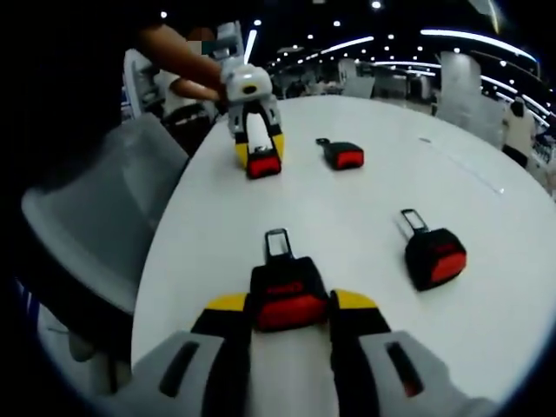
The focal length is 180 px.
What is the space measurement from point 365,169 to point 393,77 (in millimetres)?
6027

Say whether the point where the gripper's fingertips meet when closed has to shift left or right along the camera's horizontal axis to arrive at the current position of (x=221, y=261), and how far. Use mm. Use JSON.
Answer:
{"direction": "left", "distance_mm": 65}

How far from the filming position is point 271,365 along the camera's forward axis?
9.0 cm

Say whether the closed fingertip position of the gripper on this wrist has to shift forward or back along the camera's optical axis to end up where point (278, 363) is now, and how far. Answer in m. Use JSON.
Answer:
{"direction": "back", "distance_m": 0.035}

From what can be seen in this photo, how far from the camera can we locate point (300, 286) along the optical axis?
0.357ft

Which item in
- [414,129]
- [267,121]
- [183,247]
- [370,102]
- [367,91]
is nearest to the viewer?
[183,247]

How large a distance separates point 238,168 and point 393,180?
0.859ft

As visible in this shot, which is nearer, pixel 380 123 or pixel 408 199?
pixel 408 199

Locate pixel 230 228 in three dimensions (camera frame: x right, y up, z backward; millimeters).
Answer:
(-60, -18, -200)

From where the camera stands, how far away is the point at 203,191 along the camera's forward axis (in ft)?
0.919

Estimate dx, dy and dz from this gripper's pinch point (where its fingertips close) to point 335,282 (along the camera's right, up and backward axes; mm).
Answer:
(37, 7, -8)

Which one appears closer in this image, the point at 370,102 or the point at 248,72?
the point at 248,72

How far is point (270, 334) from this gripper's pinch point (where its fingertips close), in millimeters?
33

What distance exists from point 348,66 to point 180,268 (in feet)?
20.797

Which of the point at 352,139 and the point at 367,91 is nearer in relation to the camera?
the point at 352,139

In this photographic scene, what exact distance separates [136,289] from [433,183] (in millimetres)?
435

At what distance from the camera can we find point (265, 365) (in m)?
0.090

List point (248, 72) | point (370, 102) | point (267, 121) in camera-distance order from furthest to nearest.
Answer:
point (370, 102)
point (267, 121)
point (248, 72)

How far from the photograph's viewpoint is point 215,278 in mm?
151

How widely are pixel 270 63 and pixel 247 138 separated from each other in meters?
6.262

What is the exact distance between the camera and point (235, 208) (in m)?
0.230

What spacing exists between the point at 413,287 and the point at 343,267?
0.215 ft

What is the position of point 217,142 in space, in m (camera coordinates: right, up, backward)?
(-0.209, 0.220, -0.518)

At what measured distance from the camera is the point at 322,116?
605mm

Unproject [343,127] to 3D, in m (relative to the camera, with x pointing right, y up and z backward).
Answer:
(0.168, 0.244, -0.463)

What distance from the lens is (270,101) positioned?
29.0 centimetres

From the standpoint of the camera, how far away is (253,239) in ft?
0.601
